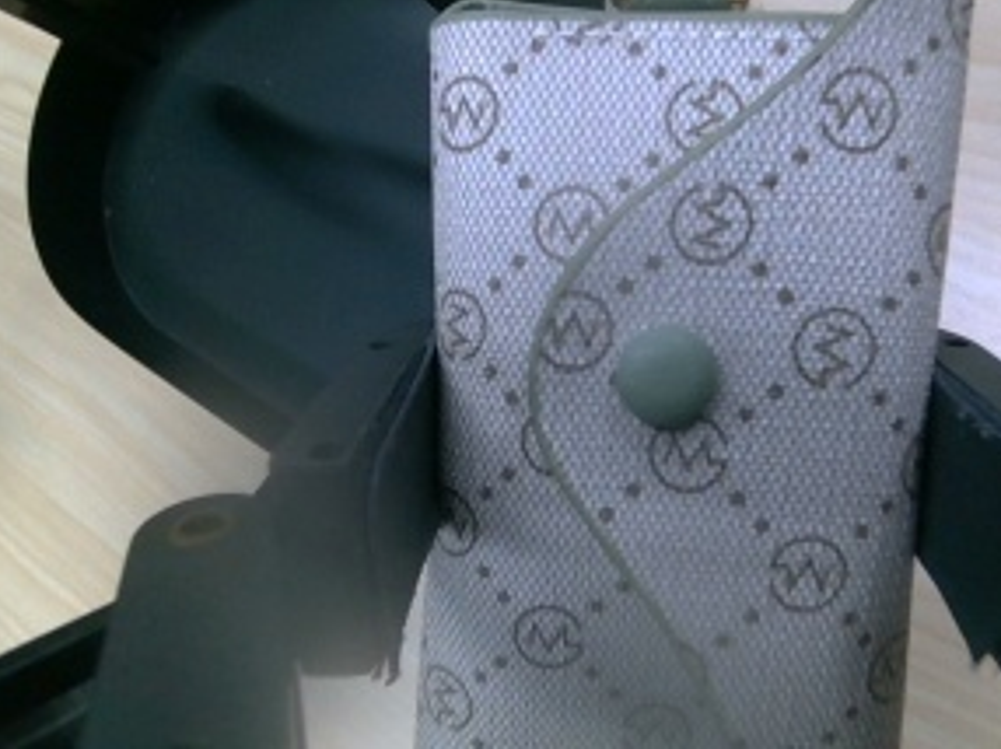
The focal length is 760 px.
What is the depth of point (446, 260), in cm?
8.4
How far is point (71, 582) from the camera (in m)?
0.271
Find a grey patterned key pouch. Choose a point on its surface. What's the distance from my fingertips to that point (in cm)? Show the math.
Where the fingertips would meet: pixel (650, 372), depth ≈ 11.2 cm
Grey patterned key pouch: pixel (698, 159), depth ≈ 7.6 cm
Ahead = object depth - fingertip depth = 7.6 - 11.2 = -3.6 cm
Right of the fingertips ≈ 0.2 cm
Down from the fingertips ≈ -2.3 cm
Total distance = sqrt(ahead^2 + right^2 + down^2) = sqrt((-3.6)^2 + 0.2^2 + (-2.3)^2) = 4.3 cm
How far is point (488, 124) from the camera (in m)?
0.079
